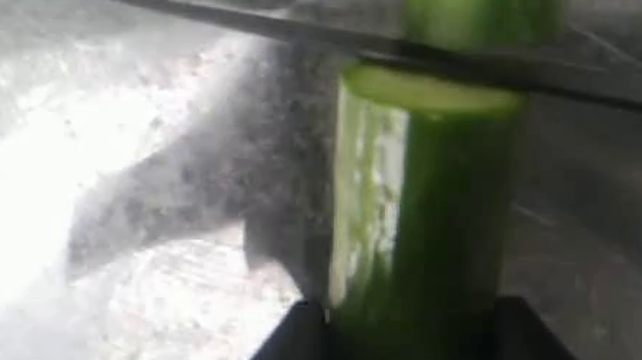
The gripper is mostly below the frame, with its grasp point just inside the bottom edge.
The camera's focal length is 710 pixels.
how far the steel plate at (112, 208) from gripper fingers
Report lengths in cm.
around 5.9cm
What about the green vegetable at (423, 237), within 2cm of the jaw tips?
no
